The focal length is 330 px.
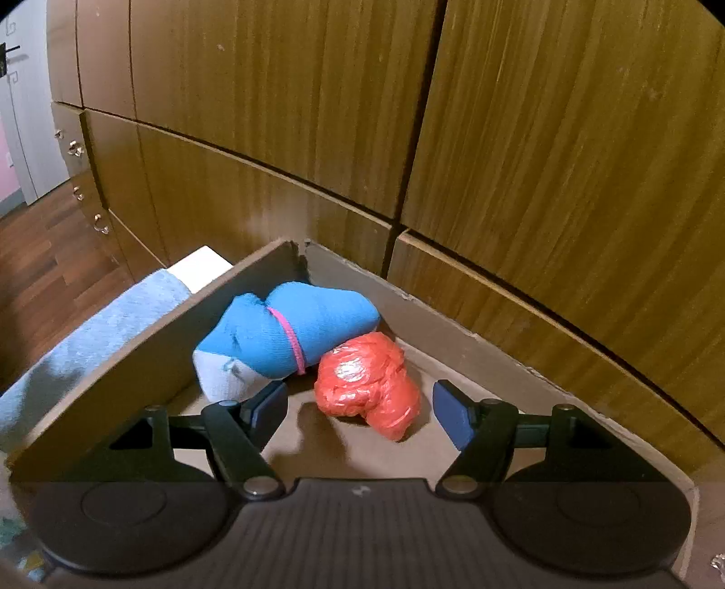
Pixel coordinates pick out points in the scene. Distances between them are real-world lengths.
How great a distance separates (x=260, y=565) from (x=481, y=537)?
3.5cm

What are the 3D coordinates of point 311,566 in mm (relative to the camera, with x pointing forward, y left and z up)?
(36, 6, -39)

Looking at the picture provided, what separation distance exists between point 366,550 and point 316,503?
0.013 m

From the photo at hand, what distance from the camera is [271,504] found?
0.048 metres

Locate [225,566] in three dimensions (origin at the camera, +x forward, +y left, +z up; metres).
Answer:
(0.033, 0.019, -0.040)

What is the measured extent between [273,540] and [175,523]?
0.017m

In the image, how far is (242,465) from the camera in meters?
0.061

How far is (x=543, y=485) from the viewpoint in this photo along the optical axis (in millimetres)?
47

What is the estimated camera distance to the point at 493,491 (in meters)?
0.050

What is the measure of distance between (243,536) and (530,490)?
0.051 metres

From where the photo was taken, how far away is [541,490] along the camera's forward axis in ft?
0.151

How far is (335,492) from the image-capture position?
51mm

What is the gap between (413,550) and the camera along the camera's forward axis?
0.127ft

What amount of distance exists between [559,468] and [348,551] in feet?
0.148

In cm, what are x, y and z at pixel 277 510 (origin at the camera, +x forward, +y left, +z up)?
(4.7, 1.3, -3.6)

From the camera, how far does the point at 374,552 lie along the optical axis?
1.52 inches

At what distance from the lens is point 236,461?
0.204 ft
